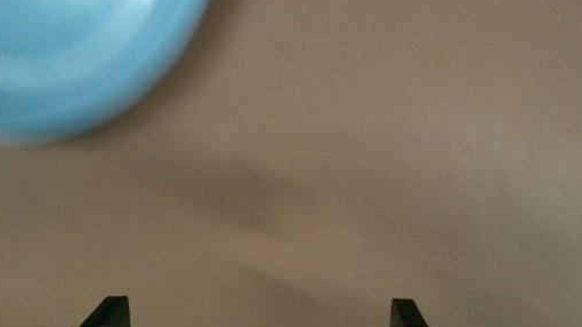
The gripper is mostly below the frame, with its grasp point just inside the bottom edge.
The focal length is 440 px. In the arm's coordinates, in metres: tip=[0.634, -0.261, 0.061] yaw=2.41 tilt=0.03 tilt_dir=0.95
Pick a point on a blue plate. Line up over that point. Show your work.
Blue plate: pixel (57, 4)
Going straight down, the gripper lands at: (267, 260)
Gap right in the image: about -0.095 m
Gap up in the image: about 0.130 m
Image right, in the arm's axes = (cos(yaw), sin(yaw)) = (cos(2.41), sin(2.41)) = (-0.744, 0.668)
Image up, in the arm's axes = (-sin(yaw), cos(yaw)) = (-0.668, -0.744)
Move = gap right * image right + gap up * image up = -0.095 * (-0.744, 0.668) + 0.130 * (-0.668, -0.744) = (-0.016, -0.160) m
Target = tip + move = (0.634, -0.261) + (-0.016, -0.160) = (0.618, -0.421) m
Distance to move = sqrt((-0.016)^2 + (-0.160)^2) = 0.161 m
Lined up before moving (within 0.02 m)? 0.161 >= 0.02, so no
